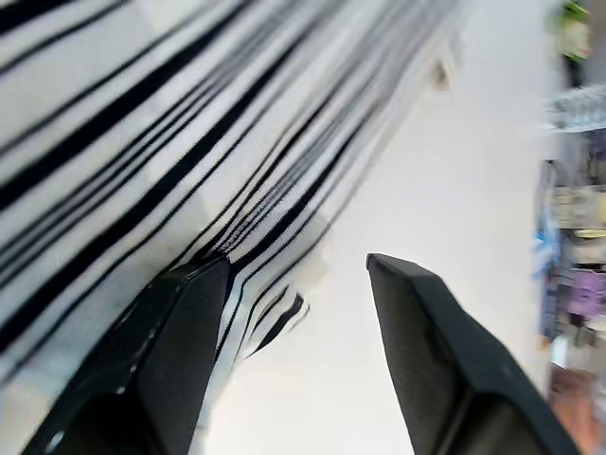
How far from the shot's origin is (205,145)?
0.283ft

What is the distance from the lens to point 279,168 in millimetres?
105

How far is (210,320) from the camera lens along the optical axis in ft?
0.26

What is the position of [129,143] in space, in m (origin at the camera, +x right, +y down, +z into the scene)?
(-0.044, -0.026, 0.073)

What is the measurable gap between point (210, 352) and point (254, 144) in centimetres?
6.6

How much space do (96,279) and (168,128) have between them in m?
0.04

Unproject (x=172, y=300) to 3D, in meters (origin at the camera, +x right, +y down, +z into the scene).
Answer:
(-0.029, 0.013, 0.064)

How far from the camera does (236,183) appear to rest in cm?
9.5

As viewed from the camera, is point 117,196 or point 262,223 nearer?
point 117,196

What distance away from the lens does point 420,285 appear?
0.07m

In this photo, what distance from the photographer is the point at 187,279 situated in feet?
0.23

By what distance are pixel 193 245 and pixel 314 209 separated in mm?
50

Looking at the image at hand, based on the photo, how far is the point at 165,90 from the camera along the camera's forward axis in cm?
7.7

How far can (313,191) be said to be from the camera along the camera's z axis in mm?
116

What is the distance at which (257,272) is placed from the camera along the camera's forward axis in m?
0.10

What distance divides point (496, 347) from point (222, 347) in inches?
3.04

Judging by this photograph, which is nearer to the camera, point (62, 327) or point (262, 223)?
point (62, 327)

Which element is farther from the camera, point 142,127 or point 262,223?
point 262,223

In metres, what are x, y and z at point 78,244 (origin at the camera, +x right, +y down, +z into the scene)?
(-0.054, 0.000, 0.069)

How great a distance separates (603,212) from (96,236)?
2.359 ft

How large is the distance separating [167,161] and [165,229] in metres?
0.02
